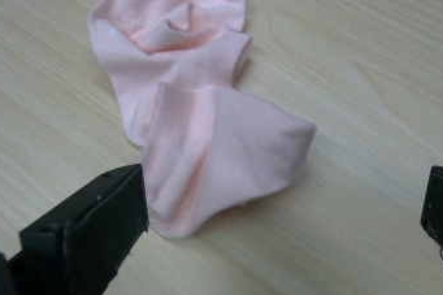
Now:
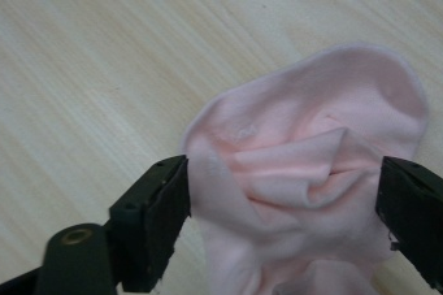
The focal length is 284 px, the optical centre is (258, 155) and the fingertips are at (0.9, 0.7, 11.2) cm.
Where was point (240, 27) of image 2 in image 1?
out of view
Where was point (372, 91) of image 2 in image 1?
out of view
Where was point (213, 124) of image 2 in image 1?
[112, 15]
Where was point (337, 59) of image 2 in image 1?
out of view
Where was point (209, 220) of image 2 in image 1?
[117, 72]
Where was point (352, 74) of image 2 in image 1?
out of view
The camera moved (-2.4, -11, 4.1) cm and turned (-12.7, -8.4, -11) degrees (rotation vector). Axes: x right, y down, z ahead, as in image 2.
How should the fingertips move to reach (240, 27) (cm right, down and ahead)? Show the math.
Same point in image 1: out of view, so can't triangulate
Estimated depth ≈ 13.5 cm
Right of the camera = (x - centre x) × depth / focal length = (240 - 258) × 13.5 / 284 = -0.9 cm
Down from the camera = (y - centre y) × depth / focal length = (27 - 155) × 13.5 / 284 = -6.1 cm
From the fingertips = (right, down, depth) - fingertips = (-0.9, -6.1, 13.5) - (0.9, 0.7, 11.2) = (-1.8, -6.8, 2.3) cm
Would closing now pinch that exact spot? no
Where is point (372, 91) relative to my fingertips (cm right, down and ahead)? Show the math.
Same point in image 1: out of view, so can't triangulate
Estimated depth ≈ 10.6 cm
Right of the camera = (x - centre x) × depth / focal length = (372 - 258) × 10.6 / 284 = 4.3 cm
Down from the camera = (y - centre y) × depth / focal length = (91 - 155) × 10.6 / 284 = -2.4 cm
From the fingertips = (right, down, depth) - fingertips = (4.3, -2.4, 10.6) - (0.9, 0.7, 11.2) = (3.4, -3.1, -0.6) cm
Would closing now pinch that exact spot? no
